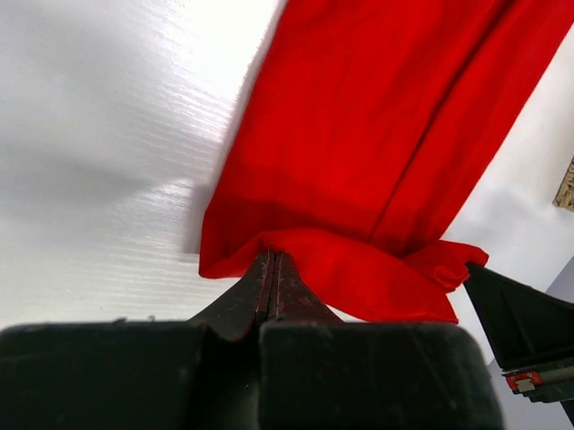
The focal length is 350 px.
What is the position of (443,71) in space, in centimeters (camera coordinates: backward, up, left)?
(-21.0, 9.0, -9.3)

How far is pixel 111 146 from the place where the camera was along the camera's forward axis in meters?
0.141

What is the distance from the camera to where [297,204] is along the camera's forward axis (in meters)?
0.209

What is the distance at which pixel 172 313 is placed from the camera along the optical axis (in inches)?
7.92

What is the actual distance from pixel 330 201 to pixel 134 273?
0.120m

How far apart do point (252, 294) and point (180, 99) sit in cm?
9.4

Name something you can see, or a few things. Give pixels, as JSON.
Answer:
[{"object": "cloth", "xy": [300, 247]}]

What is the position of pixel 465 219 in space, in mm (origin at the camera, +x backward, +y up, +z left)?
(-331, 0, -167)

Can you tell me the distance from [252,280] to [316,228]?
12.1cm

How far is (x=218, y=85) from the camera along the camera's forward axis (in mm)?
151

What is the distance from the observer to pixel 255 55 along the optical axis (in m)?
0.152

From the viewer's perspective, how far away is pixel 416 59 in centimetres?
19.7

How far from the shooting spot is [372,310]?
0.246 m

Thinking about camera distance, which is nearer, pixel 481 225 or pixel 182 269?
pixel 182 269

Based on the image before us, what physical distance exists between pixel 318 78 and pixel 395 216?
5.20 inches

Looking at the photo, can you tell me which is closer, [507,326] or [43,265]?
[43,265]

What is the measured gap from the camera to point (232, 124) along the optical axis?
163mm

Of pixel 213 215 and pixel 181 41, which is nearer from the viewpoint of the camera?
pixel 181 41
